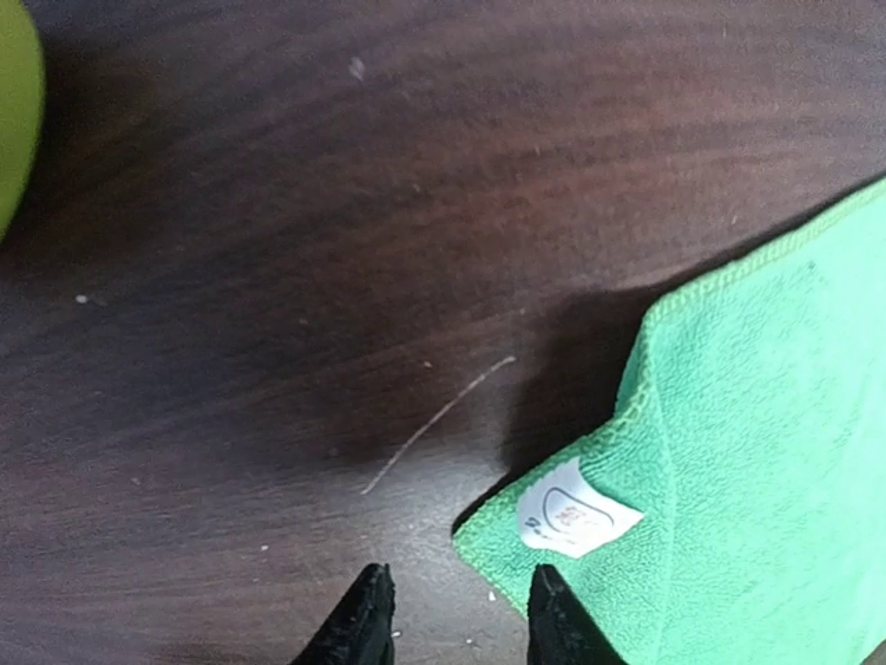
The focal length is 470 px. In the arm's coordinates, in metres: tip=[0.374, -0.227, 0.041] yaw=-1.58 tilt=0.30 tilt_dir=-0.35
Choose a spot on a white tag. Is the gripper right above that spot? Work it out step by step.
White tag: at (564, 516)
Going straight down, the gripper lands at: (448, 518)
Error right in the picture ≈ 0.028 m
Error up in the picture ≈ 0.008 m
Picture right, in the arm's axes = (cos(yaw), sin(yaw)) = (cos(-1.58), sin(-1.58)) = (-0.009, -1.000)
Picture up, in the arm's axes = (-sin(yaw), cos(yaw)) = (1.000, -0.009)
Move = error right × picture right + error up × picture up = 0.028 × (-0.009, -1.000) + 0.008 × (1.000, -0.009) = (0.008, -0.028) m
Goal = tip + move = (0.374, -0.227) + (0.008, -0.028) = (0.382, -0.255) m
Distance to move = √(0.008² + (-0.028)²) = 0.029 m
Lined up (within 0.02 m)? 0.029 ≥ 0.02, so no
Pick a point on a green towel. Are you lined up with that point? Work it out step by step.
Green towel: at (742, 439)
Going straight down, the gripper lands at: (448, 518)
Error right in the picture ≈ 0.095 m
Error up in the picture ≈ 0.018 m
Picture right, in the arm's axes = (cos(yaw), sin(yaw)) = (cos(-1.58), sin(-1.58)) = (-0.009, -1.000)
Picture up, in the arm's axes = (-sin(yaw), cos(yaw)) = (1.000, -0.009)
Move = error right × picture right + error up × picture up = 0.095 × (-0.009, -1.000) + 0.018 × (1.000, -0.009) = (0.017, -0.095) m
Goal = tip + move = (0.374, -0.227) + (0.017, -0.095) = (0.391, -0.322) m
Distance to move = √(0.017² + (-0.095)²) = 0.097 m
Lined up (within 0.02 m)? 0.097 ≥ 0.02, so no
